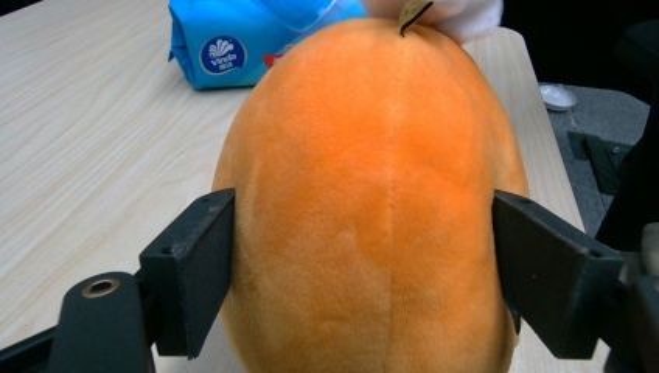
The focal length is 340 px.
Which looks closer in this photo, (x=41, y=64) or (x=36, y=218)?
(x=36, y=218)

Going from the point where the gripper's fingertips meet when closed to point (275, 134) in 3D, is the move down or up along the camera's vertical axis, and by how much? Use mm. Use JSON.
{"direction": "up", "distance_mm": 20}

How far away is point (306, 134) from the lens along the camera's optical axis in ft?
0.248

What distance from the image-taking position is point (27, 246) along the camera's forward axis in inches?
7.10

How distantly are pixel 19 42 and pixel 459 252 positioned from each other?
47.7 cm

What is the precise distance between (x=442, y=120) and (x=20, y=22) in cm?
51.9

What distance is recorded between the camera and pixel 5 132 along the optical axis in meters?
0.247

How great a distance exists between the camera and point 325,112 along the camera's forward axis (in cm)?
7.7

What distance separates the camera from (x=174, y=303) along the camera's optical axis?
0.205ft

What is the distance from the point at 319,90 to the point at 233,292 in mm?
52

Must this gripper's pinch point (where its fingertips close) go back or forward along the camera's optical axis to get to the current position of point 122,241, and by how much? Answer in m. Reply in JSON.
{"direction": "forward", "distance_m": 0.070}

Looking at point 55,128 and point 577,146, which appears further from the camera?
point 577,146

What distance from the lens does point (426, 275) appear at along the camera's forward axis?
0.218ft

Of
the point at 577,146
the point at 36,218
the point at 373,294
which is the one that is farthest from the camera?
the point at 577,146

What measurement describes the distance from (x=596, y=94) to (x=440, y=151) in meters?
1.878

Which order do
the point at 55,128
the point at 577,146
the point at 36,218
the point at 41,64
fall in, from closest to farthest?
the point at 36,218
the point at 55,128
the point at 41,64
the point at 577,146

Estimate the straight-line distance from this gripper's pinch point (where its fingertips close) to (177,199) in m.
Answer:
0.136

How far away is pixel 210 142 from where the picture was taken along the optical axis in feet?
0.791

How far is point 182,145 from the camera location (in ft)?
0.784

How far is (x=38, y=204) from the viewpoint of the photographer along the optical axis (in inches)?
7.90

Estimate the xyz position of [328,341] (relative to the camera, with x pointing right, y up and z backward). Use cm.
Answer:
(0.0, -3.0, -6.6)

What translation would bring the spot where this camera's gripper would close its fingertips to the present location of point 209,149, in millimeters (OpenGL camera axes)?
(-94, 33, -122)

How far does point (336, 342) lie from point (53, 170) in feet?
0.799

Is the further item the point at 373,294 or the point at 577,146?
the point at 577,146

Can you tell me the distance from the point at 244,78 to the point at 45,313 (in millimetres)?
202

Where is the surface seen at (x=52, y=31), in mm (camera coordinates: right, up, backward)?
(-307, 171, -370)

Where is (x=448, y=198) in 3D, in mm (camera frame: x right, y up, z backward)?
(25, -2, -71)
